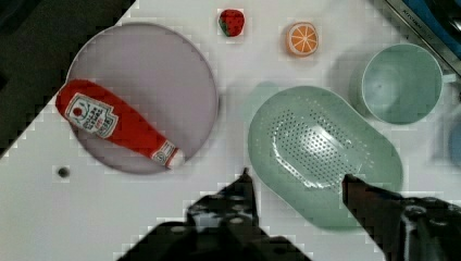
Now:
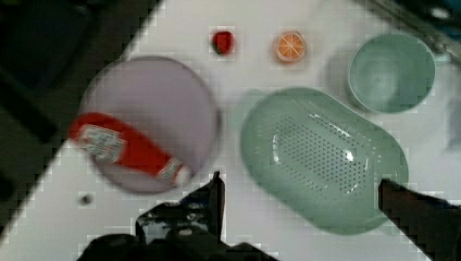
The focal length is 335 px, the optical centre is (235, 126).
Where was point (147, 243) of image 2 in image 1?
on the gripper
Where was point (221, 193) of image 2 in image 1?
on the gripper
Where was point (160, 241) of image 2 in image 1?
on the gripper
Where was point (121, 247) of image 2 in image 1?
on the gripper
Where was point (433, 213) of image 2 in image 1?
on the gripper
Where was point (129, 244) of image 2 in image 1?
on the gripper
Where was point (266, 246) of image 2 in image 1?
hidden
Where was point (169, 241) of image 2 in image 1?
on the gripper
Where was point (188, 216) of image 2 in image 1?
on the gripper
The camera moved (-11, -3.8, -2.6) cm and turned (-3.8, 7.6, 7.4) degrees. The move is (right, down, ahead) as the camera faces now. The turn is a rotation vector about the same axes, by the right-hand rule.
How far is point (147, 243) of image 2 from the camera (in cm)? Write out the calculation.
In image 1: it moves with the camera, so can't triangulate
Estimated depth ~ 10.4 cm
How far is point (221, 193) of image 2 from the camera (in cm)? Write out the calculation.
In image 1: it moves with the camera, so can't triangulate
Estimated depth ~ 14.6 cm
